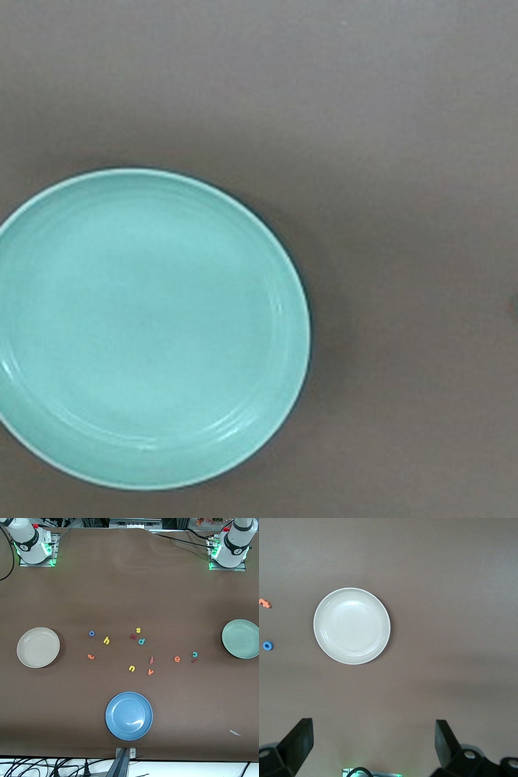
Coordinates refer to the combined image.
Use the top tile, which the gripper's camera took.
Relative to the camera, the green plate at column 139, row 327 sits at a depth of 51.2 centimeters.
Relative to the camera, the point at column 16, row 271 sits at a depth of 49.5 centimeters.
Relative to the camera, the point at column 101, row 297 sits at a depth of 50.6 centimeters.
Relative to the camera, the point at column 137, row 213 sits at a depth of 49.0 centimeters.
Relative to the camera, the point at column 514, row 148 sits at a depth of 48.2 centimeters.
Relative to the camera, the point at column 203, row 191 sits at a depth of 47.4 centimeters.
